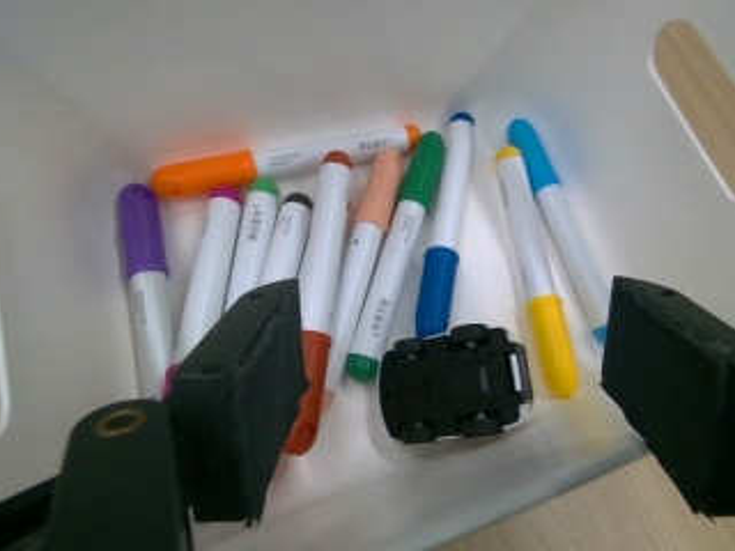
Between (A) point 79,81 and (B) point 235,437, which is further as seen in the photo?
(A) point 79,81

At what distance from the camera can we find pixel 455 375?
7.80 inches

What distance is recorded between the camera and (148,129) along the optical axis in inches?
7.97

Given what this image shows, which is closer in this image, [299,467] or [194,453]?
[194,453]

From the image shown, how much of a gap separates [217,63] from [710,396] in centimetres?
18.3

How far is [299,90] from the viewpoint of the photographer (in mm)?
214

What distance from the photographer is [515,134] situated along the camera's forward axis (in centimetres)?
26.8

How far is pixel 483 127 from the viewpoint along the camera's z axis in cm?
27.5

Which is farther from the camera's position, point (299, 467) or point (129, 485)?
point (299, 467)

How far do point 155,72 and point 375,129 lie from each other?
4.29 inches

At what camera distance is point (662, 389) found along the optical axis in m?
0.08

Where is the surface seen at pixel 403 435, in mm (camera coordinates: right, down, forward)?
(15, 65, 202)

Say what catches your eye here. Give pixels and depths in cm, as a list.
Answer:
- bin walls (570,70): 23.1 cm
- small black toy car (455,382): 19.7 cm
- markers (370,251): 23.0 cm

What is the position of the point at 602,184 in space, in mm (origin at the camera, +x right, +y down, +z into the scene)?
(119, -46, 243)

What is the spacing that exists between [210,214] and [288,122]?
55 millimetres

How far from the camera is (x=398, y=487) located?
0.666ft

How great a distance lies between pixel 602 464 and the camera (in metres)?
0.12

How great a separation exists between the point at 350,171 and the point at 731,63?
0.536 ft
